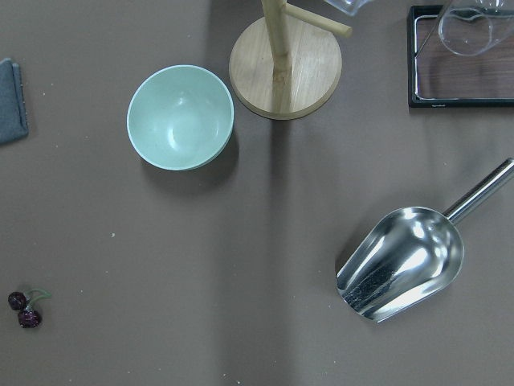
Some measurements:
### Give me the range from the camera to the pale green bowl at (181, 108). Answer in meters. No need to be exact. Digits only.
0.50

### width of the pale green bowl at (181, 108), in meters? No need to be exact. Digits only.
0.13

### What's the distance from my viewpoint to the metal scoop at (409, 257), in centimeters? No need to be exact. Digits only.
43

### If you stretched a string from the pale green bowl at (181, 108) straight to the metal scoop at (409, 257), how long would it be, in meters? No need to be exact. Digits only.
0.34

